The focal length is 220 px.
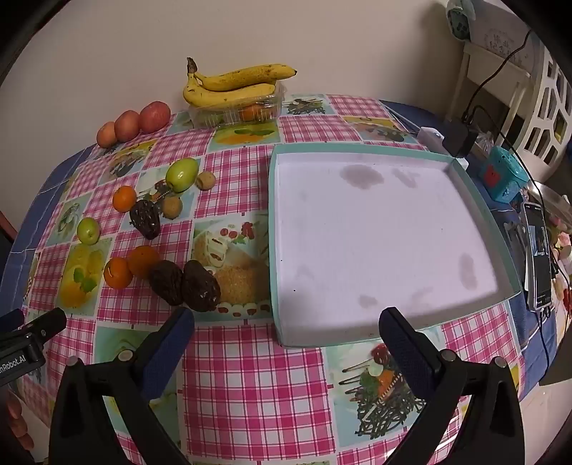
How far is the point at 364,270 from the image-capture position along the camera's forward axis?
194 mm

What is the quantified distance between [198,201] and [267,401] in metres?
0.230

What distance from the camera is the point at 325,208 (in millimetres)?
233

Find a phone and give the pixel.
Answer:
(538, 258)

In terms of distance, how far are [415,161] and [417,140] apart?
94 millimetres

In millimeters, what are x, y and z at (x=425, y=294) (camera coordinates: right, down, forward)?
(137, 47, 178)

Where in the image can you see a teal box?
(502, 175)

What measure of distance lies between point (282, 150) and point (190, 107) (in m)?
0.210

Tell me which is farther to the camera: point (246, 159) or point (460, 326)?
point (246, 159)

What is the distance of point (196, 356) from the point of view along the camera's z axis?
160 mm

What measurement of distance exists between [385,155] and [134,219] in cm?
33.1

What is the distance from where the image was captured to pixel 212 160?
0.287m

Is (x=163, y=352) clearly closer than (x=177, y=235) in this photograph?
Yes

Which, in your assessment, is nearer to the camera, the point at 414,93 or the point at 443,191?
the point at 443,191

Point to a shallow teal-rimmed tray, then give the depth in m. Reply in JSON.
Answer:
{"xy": [274, 229], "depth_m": 0.191}

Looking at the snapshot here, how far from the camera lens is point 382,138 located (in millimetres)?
306

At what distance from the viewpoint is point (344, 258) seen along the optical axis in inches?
7.94

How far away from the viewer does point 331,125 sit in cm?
33.5

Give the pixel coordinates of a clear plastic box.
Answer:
(236,111)

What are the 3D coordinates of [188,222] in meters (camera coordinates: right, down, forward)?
(-0.110, -0.026, 0.235)

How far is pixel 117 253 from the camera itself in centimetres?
21.6
